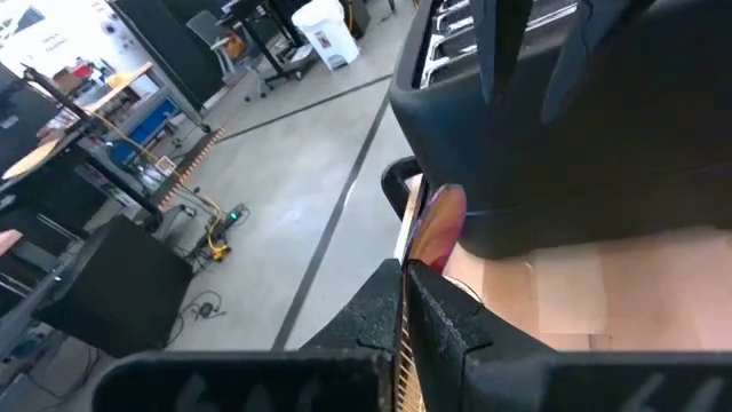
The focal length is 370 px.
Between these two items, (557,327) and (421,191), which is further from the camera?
(421,191)

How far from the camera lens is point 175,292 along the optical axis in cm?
217.9

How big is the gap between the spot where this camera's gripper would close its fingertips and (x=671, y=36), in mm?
178

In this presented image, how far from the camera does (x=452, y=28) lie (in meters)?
0.302

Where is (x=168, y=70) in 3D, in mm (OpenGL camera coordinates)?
(-2449, 1701, -4492)

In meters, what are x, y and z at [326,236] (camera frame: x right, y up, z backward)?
(-0.219, -0.137, -1.912)

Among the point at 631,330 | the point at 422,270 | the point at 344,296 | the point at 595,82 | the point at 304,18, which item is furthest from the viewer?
the point at 304,18

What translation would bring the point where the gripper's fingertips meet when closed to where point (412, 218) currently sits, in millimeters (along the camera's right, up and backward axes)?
(34, 11, -270)

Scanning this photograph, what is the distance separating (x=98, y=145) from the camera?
9.391ft

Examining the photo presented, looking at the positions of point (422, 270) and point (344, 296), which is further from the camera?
point (344, 296)

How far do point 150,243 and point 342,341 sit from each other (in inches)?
96.59

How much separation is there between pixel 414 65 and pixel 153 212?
3.300 metres

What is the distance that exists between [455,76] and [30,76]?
296.6 cm

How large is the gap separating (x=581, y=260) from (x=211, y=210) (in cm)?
293.7

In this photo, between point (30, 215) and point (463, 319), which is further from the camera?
point (30, 215)

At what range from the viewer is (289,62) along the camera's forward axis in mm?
4288

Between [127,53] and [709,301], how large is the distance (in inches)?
230.43

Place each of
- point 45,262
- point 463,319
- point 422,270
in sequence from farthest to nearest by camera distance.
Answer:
point 45,262 → point 422,270 → point 463,319

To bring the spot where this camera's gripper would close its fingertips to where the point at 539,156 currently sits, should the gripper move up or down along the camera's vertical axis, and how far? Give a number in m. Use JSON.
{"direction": "up", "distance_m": 0.052}

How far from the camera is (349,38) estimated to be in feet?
11.312

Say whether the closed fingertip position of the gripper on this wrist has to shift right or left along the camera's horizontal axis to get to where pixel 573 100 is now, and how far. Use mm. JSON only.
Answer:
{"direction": "right", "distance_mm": 102}

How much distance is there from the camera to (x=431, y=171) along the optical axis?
27.2cm

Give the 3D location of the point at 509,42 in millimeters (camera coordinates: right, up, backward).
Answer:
(64, 75, -167)

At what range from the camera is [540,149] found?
227 mm

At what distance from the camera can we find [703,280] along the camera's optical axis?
229 mm

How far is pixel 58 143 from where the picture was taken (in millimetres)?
2300

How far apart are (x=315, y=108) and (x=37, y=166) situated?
6.403ft
